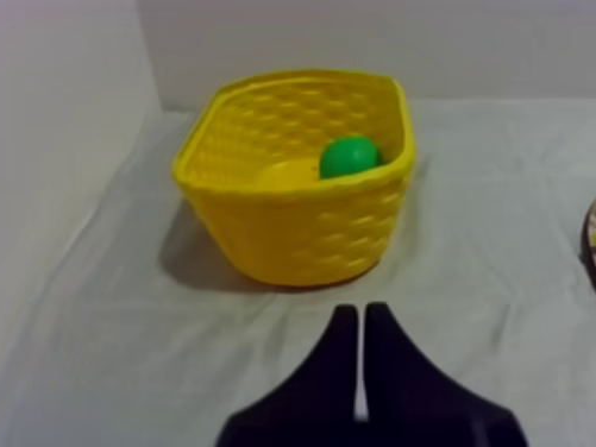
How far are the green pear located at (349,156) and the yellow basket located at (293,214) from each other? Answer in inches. 5.4
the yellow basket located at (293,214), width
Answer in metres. 0.181
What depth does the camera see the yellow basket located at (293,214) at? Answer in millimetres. 321
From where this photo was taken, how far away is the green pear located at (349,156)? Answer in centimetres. 43.9
